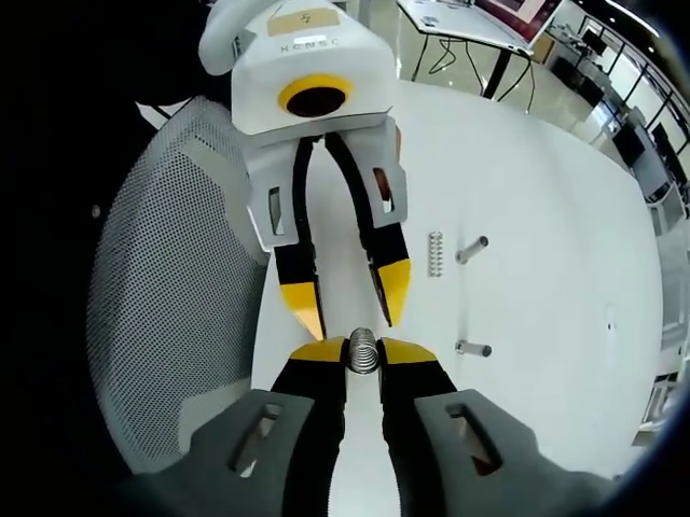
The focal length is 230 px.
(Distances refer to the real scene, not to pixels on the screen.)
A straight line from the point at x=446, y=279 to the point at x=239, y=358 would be 269 mm long.
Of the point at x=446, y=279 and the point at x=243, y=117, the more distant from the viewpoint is the point at x=446, y=279.
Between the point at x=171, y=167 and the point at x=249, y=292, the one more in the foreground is the point at x=171, y=167.
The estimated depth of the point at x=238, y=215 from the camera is 248 mm.
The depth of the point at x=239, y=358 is 233 mm.
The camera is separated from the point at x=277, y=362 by 216 mm.
